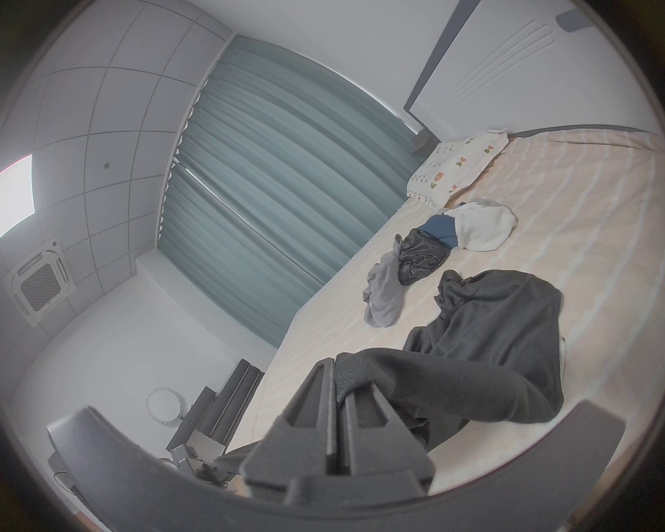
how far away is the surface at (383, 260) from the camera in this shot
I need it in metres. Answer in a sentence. It's 0.56 meters away.
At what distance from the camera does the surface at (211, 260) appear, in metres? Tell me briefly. Maybe 2.20 meters.
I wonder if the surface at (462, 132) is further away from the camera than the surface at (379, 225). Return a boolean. False
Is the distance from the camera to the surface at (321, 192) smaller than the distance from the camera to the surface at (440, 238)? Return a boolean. False
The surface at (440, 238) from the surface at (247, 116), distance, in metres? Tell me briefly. About 1.98 meters apart.
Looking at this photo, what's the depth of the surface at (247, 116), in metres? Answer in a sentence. It's 1.33 meters away.
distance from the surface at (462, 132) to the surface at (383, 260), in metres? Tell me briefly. Somewhere around 0.85 meters.
